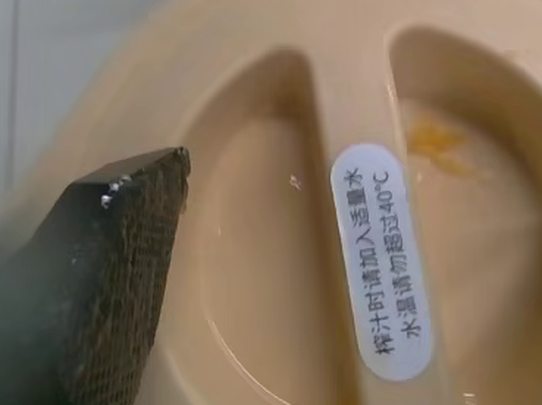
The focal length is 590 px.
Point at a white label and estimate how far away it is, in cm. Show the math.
Position in the image: (367, 178)
Edge pixels: (363, 146), (402, 380)
Apparent span = sqrt((402 - 363)^2 + (380 - 146)^2) = 237 px
Actual span ≈ 3.8 cm
Depth = focal length * actual span / apparent span = 590 * 3.8 / 237 = 9.5 cm
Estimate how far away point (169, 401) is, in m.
0.089
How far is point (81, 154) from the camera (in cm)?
10.5
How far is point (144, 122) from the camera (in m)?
0.107
